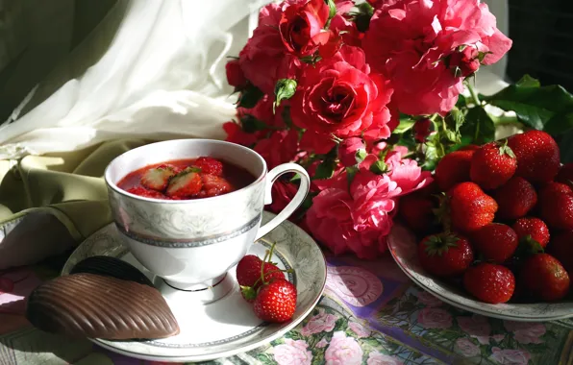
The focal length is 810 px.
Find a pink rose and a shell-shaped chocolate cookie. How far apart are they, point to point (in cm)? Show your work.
Pink rose: pixel (342, 97), depth ≈ 50.3 cm
Shell-shaped chocolate cookie: pixel (101, 308), depth ≈ 43.8 cm
Offset in the image plane ≈ 18.3 cm
Depth offset = 50.3 - 43.8 = 6.5 cm
Distance = √(offset in the image plane² + depth offset²) = √(18.3² + 6.5²) = 19.4 cm
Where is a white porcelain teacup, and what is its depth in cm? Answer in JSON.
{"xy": [195, 222], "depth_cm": 44.8}
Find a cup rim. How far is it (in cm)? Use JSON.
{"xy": [186, 200], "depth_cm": 44.6}
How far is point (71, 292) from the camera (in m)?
0.44
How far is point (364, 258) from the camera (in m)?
0.55
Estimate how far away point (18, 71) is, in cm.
67.8
